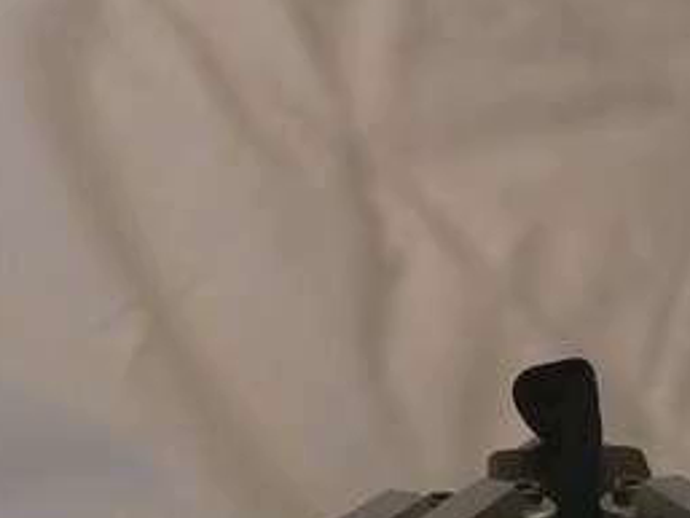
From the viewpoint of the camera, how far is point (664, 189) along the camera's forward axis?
475mm

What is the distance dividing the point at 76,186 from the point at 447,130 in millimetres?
183

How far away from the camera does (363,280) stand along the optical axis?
0.953 ft

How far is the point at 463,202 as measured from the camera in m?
0.376

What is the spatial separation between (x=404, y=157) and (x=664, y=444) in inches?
5.26

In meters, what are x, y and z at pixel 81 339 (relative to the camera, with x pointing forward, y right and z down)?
(0.225, -0.052, 0.016)

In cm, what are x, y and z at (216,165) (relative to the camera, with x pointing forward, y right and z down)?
(28.9, -3.3, -2.5)

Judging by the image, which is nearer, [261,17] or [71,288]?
[71,288]

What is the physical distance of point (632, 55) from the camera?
0.597 meters

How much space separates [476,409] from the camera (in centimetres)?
28.4

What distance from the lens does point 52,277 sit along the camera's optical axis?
23.4cm

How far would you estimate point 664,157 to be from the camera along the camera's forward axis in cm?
50.6

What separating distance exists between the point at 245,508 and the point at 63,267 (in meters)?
0.066

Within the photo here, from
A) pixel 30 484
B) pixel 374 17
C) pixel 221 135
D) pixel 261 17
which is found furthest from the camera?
pixel 374 17

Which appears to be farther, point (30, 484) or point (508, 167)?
point (508, 167)

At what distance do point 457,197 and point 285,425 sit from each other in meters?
0.160

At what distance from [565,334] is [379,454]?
0.118 m

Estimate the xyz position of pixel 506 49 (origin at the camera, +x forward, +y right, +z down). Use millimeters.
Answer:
(491, 76, -99)

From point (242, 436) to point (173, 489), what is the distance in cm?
2.3

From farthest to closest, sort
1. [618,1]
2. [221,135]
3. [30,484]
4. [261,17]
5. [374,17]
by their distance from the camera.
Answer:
[618,1] → [374,17] → [261,17] → [221,135] → [30,484]

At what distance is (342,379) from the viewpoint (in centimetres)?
25.8

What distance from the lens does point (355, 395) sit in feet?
0.846

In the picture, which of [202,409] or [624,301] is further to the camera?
[624,301]
